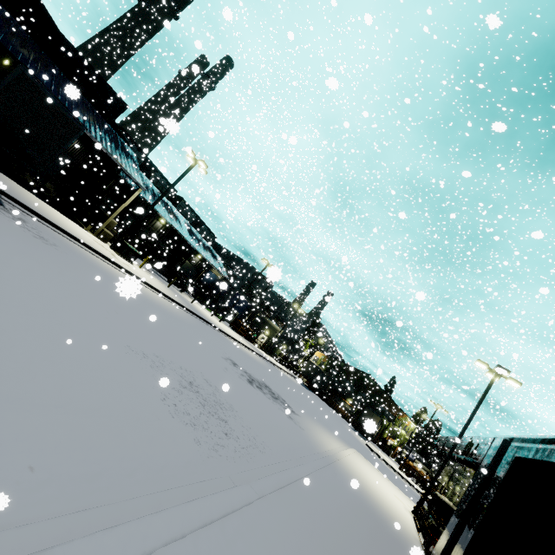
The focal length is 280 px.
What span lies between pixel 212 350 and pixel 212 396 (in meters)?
7.30

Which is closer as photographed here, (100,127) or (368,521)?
(368,521)

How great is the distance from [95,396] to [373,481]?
16344 mm

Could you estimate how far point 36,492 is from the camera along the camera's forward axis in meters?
2.82

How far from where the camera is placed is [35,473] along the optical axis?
2.97 metres

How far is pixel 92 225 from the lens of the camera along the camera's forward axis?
79.2ft

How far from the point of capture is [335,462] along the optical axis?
12.6 m

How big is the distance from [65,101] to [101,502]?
24515 millimetres

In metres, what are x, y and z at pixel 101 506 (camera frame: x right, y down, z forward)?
(-1.95, 2.54, 3.08)

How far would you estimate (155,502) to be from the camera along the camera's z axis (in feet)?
12.0

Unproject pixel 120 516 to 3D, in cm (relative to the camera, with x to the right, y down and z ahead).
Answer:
(-177, 270, 313)

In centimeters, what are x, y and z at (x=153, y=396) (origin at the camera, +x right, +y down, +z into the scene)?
(-281, 272, 632)

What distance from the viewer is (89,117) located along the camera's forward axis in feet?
70.4

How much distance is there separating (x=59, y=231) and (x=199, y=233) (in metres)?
35.4

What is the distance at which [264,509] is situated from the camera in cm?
501

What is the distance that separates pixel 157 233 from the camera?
40.0 meters

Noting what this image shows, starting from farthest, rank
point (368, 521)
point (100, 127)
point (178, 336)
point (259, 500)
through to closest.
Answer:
1. point (100, 127)
2. point (178, 336)
3. point (368, 521)
4. point (259, 500)

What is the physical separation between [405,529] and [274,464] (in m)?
7.97

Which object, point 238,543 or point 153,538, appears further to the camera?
point 238,543

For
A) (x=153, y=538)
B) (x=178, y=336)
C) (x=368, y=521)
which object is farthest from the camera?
(x=178, y=336)

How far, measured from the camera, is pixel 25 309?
223 inches

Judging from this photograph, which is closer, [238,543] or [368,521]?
[238,543]

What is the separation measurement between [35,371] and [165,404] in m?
2.82
